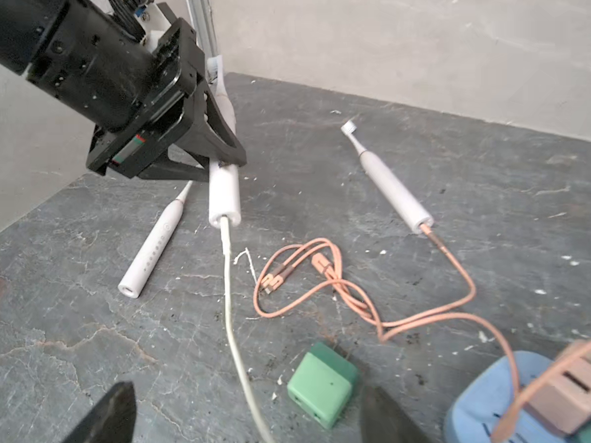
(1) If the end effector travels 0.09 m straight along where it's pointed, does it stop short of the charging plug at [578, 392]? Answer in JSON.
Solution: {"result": false}
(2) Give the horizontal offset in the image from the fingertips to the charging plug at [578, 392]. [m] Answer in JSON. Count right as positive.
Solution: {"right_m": 0.18}
